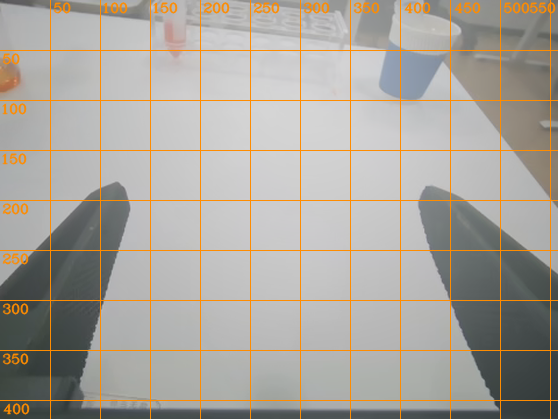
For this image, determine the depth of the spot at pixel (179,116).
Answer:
41.7 cm
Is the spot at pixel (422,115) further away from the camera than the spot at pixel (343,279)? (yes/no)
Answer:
yes
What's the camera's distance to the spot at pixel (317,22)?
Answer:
50.8 cm
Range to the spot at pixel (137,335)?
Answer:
22.9 cm
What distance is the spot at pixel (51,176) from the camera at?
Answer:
31.8 cm
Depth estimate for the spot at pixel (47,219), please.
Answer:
28.3 cm
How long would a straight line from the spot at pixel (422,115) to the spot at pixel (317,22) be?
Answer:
18.4 cm
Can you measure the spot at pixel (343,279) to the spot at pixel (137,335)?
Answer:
15.0 cm
